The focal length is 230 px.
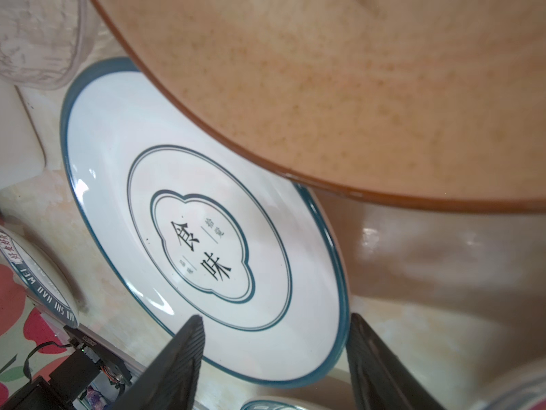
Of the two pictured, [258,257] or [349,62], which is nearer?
[349,62]

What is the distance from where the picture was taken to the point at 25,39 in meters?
0.130

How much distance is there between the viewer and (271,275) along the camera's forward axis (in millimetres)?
117

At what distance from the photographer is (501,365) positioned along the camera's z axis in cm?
9.1

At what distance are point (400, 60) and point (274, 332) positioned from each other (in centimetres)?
13.7

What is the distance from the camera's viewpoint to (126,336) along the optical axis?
329 millimetres

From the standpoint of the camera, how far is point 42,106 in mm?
159

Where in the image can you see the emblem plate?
[207, 248]

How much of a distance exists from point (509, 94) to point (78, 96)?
0.150 metres

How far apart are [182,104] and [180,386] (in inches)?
3.28

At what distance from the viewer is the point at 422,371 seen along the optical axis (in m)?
0.111

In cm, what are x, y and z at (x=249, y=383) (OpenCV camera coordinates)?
(-2.0, 14.7, 20.7)

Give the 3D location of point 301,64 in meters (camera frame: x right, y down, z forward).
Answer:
(0.008, -0.037, 0.063)

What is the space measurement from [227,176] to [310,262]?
0.161 ft

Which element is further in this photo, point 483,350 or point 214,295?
point 214,295

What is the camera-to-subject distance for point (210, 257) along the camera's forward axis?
13.6 cm

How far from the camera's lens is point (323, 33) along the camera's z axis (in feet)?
0.199

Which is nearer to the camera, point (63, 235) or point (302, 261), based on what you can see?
point (302, 261)
